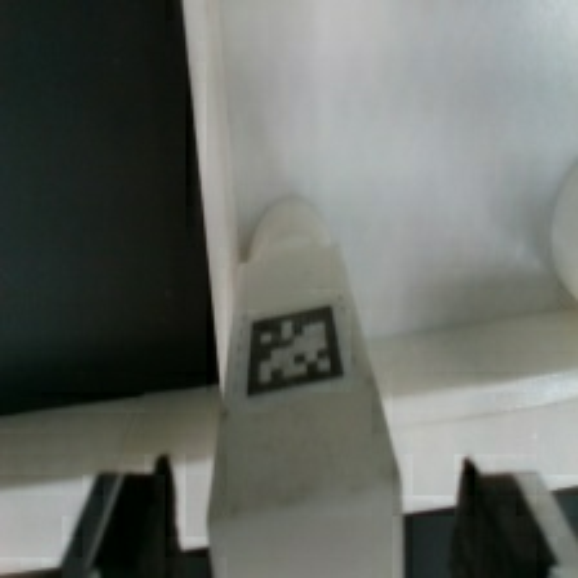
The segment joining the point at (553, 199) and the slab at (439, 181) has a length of 1.7 inches.
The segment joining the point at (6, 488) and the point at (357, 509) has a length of 5.3 inches.
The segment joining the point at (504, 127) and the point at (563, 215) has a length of 1.2 inches.
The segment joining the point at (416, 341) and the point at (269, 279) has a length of 2.8 inches.
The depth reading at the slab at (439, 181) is 5.9 inches.
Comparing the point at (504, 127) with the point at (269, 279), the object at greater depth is the point at (504, 127).
